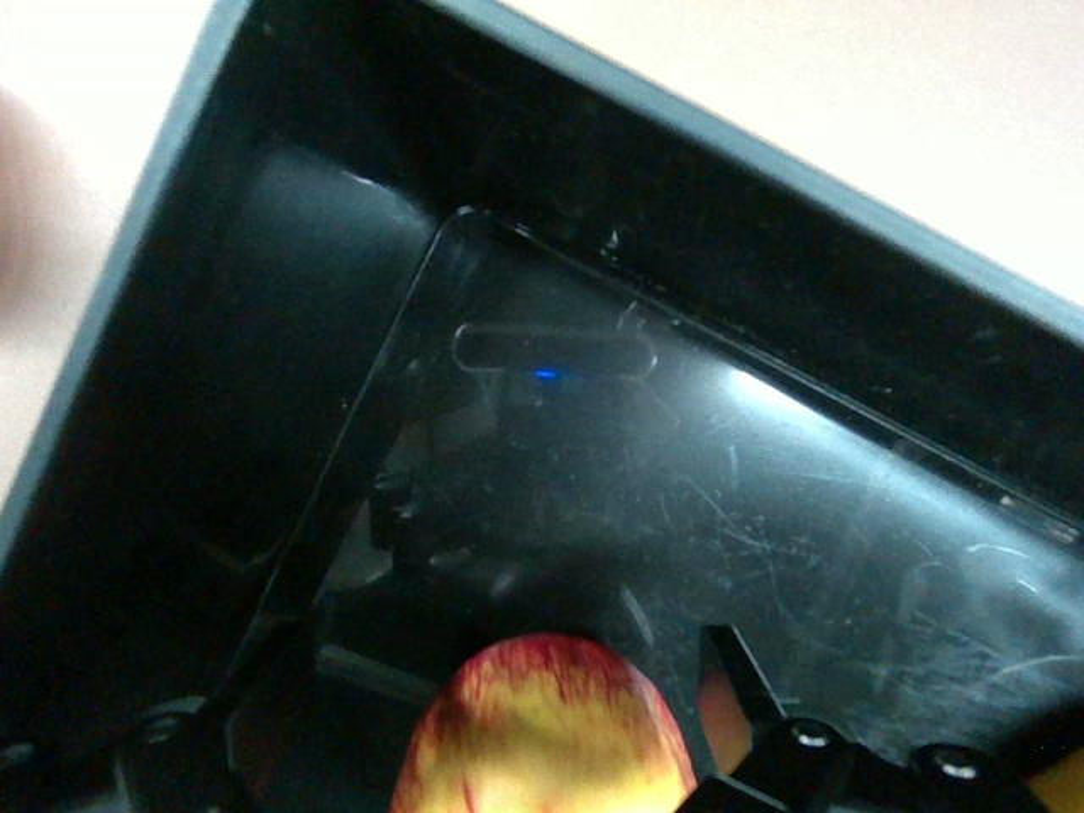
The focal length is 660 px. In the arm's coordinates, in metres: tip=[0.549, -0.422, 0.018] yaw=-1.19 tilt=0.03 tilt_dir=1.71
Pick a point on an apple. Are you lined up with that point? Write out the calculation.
Apple: pixel (547, 724)
Spot straight below the gripper: (506, 662)
Offset right in the image ≈ 0.012 m
Offset up in the image ≈ 0.005 m, ignoring height (the point only appears below the landing spot because of the viewpoint)
Image right, in the arm's axes = (cos(yaw), sin(yaw)) = (cos(-1.19), sin(-1.19)) = (0.372, -0.928)
Image up, in the arm's axes = (-sin(yaw), cos(yaw)) = (0.928, 0.372)
Move = offset right · image right + offset up · image up = 0.012 · (0.372, -0.928) + 0.005 · (0.928, 0.372) = (0.009, -0.009) m
New position = tip + move = (0.549, -0.422) + (0.009, -0.009) = (0.558, -0.431) m
Length of the move = √(0.009² + (-0.009)²) = 0.013 m
Lined up (within 0.02 m)? 0.013 < 0.02, so yes
